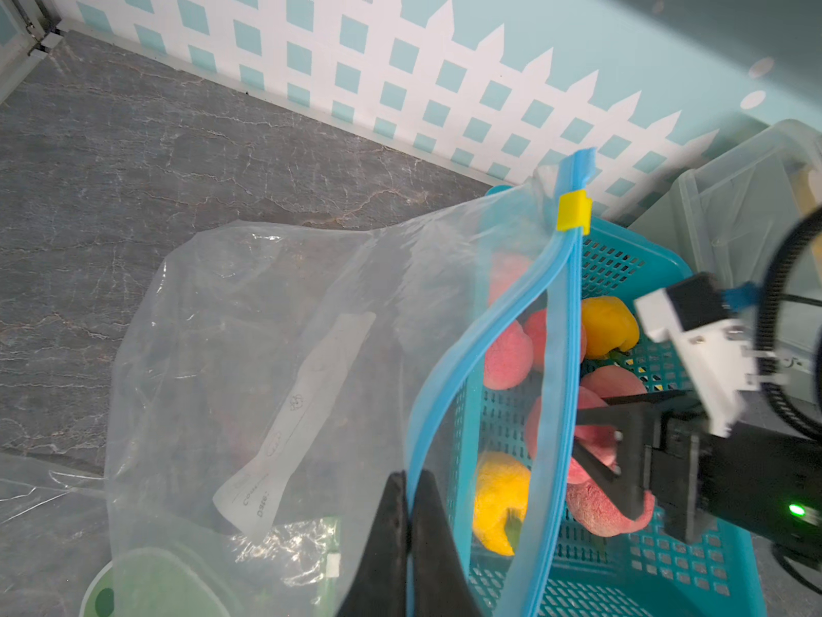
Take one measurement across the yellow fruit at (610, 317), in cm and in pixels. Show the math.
Physical span ≈ 5.8 cm
Opposite edges: (608, 296), (613, 349)
Span in the image = √((613 - 608)² + (349 - 296)²) = 53 px
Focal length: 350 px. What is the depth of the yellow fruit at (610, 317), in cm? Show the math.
Distance = focal length × physical span / span in the image = 350 × 5.8 / 53 = 38.3 cm
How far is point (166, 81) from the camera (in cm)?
40.1
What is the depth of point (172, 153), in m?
0.37
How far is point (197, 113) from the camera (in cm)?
39.8
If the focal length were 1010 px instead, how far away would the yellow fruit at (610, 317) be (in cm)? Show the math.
Distance = focal length × physical span / span in the image = 1010 × 5.8 / 53 = 110.5 cm
